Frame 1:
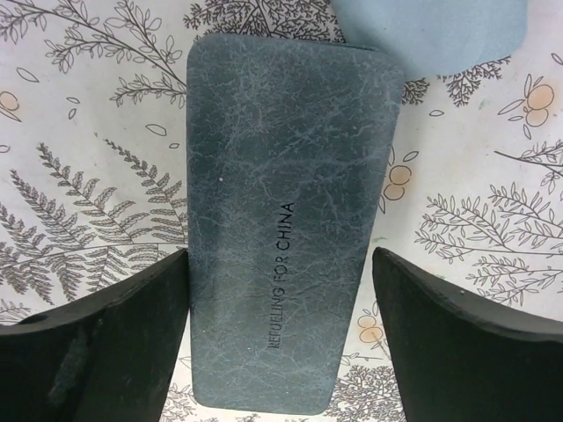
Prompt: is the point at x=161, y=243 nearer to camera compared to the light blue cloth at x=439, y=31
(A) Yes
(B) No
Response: B

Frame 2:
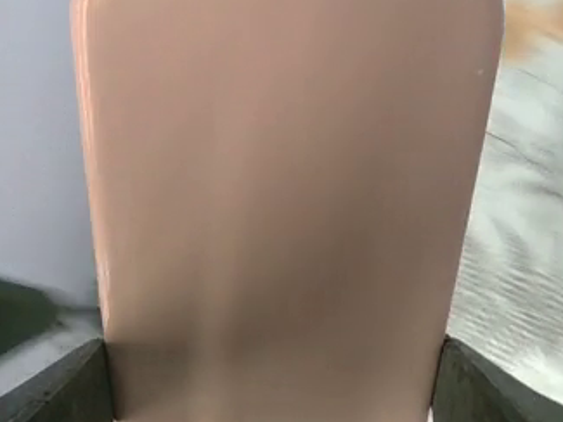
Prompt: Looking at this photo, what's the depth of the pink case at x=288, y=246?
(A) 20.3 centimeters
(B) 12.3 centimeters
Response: B

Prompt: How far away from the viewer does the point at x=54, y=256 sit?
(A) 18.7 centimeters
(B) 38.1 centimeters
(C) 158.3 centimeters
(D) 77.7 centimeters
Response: D

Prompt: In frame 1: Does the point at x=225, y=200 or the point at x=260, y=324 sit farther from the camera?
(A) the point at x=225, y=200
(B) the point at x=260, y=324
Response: B

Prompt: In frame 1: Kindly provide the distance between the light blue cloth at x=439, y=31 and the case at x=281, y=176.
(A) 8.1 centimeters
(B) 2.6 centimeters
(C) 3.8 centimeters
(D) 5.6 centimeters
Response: A

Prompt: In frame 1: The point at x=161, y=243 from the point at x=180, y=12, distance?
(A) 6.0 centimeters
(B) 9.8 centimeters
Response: B

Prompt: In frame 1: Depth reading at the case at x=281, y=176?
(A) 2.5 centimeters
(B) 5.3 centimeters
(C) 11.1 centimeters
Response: C

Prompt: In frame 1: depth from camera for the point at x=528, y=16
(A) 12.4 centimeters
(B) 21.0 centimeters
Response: A

